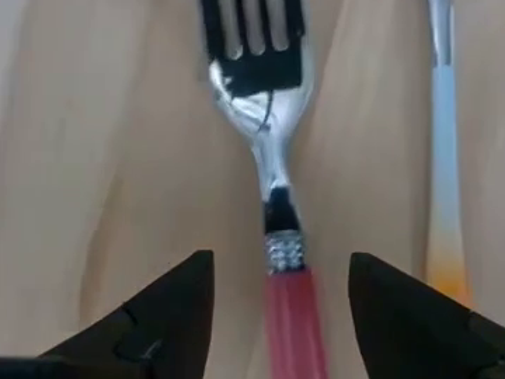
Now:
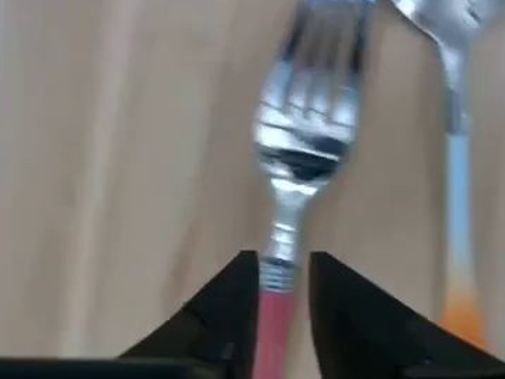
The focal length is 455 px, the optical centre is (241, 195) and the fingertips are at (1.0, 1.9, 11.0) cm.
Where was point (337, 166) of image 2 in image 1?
[303, 96]
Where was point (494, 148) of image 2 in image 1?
[482, 80]
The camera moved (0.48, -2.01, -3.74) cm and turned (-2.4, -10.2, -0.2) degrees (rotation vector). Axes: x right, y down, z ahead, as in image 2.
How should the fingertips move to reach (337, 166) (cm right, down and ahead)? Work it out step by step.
Same point in image 1: (303, 96)
Lens distortion: small
Corrected for the turn = (303, 96) rotated by (2.4, 10.2, 0.2) degrees = (390, 72)
Shift in y = 72 - 166 = -94 px
Pixels from centre = 72 - 195 = -123 px
Depth = (focal length * move down - pixels from centre * move ahead) / shift = (455 * (-2.01) - (-123) * (-3.74)) / (-94) = (-914.55 - 460.02) / (-94) = -1374.57 / (-94) = 14.6 cm
Right of the camera = (x - centre x) * depth / focal length = (337 - 241) * 14.6 / 455 = 3.1 cm
Down from the camera = (y - centre y) * depth / focal length = (166 - 195) * 14.6 / 455 = -0.9 cm
From the fingertips = (right, down, depth) - fingertips = (3.1, -0.9, 14.6) - (1.0, 1.9, 11.0) = (2.1, -2.8, 3.6) cm
Is that point where the fingertips would close? no
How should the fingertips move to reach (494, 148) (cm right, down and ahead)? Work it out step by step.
Same point in image 1: (482, 80)
Lens distortion: small
Corrected for the turn = (482, 80) rotated by (2.4, 10.2, 0.2) degrees = (602, 45)
Shift in x = 602 - 494 = 108 px
Pixels from centre = 602 - 241 = 361 px
Depth = (focal length * move right - pixels from centre * move ahead) / shift = (455 * 0.48 - 361 * (-3.74)) / 108 = (218.4 - (-1350.14)) / 108 = 1568.54 / 108 = 14.5 cm
Right of the camera = (x - centre x) * depth / focal length = (494 - 241) * 14.5 / 455 = 8.1 cm
Down from the camera = (y - centre y) * depth / focal length = (148 - 195) * 14.5 / 455 = -1.5 cm
From the fingertips = (right, down, depth) - fingertips = (8.1, -1.5, 14.5) - (1.0, 1.9, 11.0) = (7.1, -3.4, 3.5) cm
Is that point where the fingertips would close? no
